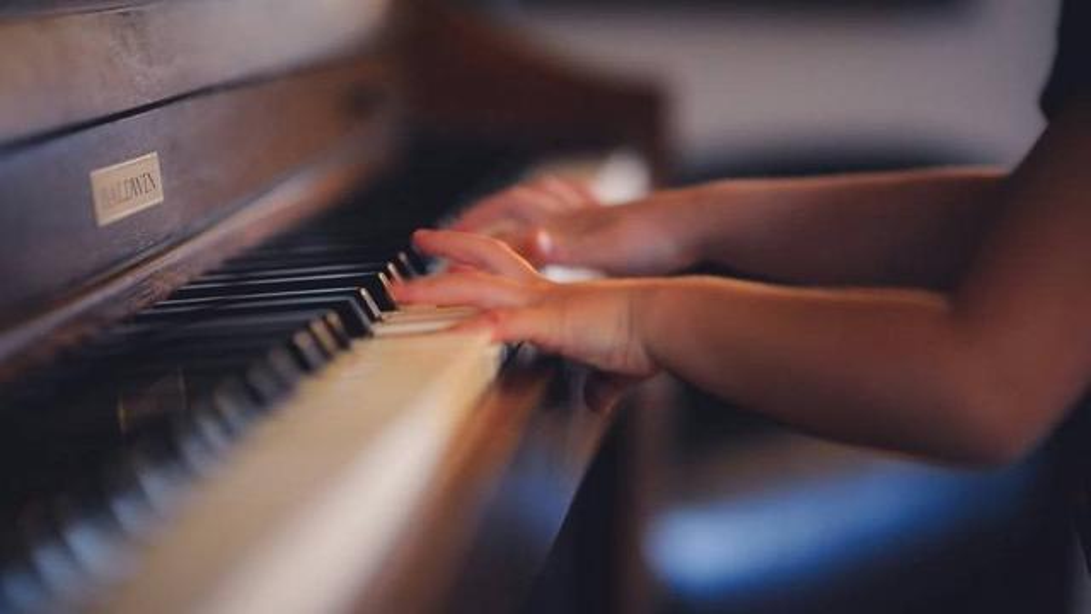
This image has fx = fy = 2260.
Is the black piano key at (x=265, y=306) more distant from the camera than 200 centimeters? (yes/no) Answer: No.
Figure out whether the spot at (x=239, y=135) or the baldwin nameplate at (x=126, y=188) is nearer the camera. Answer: The baldwin nameplate at (x=126, y=188).
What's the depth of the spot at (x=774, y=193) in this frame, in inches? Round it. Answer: Around 44 inches.
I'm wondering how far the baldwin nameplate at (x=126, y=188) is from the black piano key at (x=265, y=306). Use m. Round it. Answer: Around 0.08 meters.
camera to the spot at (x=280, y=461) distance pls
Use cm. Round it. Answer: Around 70 centimeters.
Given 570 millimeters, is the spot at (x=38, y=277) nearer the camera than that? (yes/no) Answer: No.
